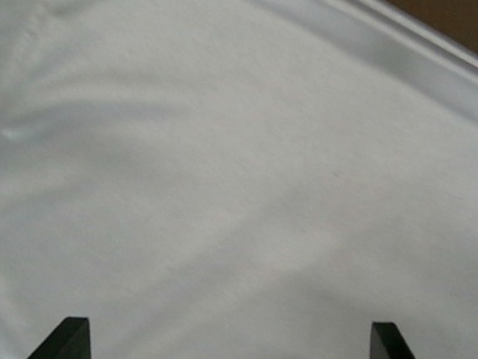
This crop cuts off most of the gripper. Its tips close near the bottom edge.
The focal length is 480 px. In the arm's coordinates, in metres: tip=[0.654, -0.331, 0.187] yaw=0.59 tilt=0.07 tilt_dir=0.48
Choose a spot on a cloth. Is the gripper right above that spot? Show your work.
Cloth: pixel (176, 138)
Going straight down, the gripper lands at: (228, 223)
Gap right in the image ≈ -0.035 m
Gap up in the image ≈ 0.063 m
Image right, in the arm's axes = (cos(yaw), sin(yaw)) = (cos(0.59), sin(0.59)) = (0.831, 0.556)
Image up, in the arm's axes = (-sin(yaw), cos(yaw)) = (-0.556, 0.831)
Move = gap right * image right + gap up * image up = -0.035 * (0.831, 0.556) + 0.063 * (-0.556, 0.831) = (-0.064, 0.033) m
Target = tip + move = (0.654, -0.331) + (-0.064, 0.033) = (0.590, -0.298) m
Distance to move = sqrt((-0.064)^2 + 0.033^2) = 0.072 m
Lined up (within 0.02 m)? 0.072 >= 0.02, so no
